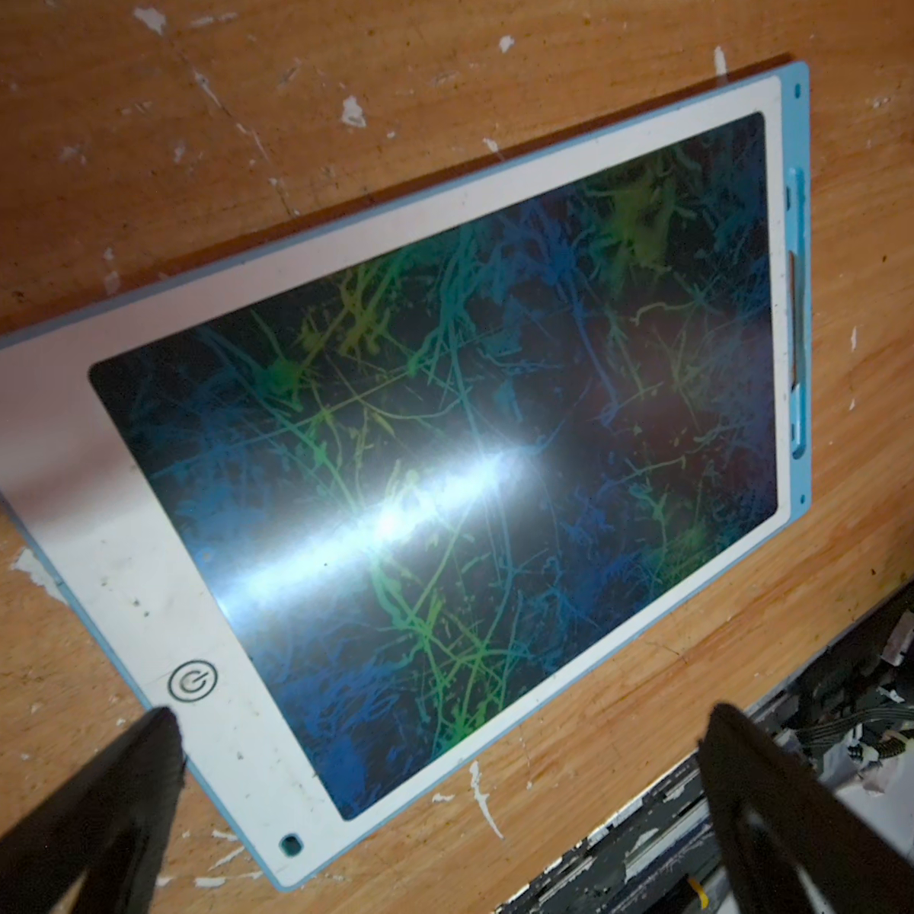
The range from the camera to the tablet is one hundred fifty-eight millimetres.
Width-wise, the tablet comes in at one hundred eighty-seven millimetres.
